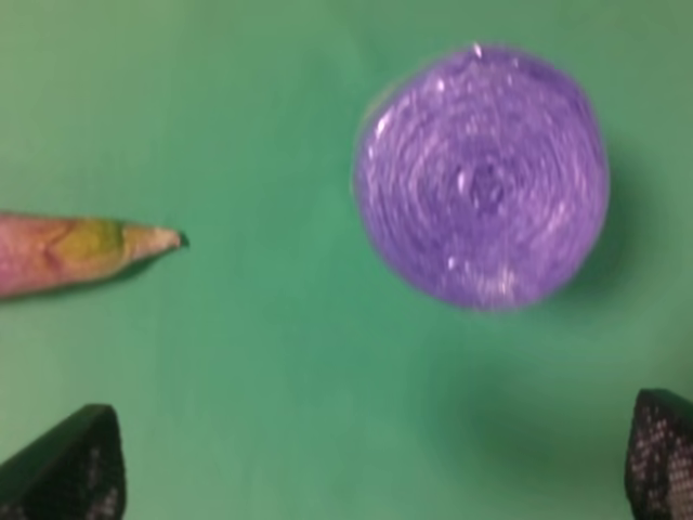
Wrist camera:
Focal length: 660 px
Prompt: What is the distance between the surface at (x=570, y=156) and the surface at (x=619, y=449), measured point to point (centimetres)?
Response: About 19.4 centimetres.

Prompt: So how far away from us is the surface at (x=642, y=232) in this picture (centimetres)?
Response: About 28.0 centimetres.

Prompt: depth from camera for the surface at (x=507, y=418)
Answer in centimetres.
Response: About 29.7 centimetres.

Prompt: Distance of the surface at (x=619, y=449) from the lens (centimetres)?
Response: About 30.0 centimetres.

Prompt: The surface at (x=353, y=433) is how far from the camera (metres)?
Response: About 0.299 metres.

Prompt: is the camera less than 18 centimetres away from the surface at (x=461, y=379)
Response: No.

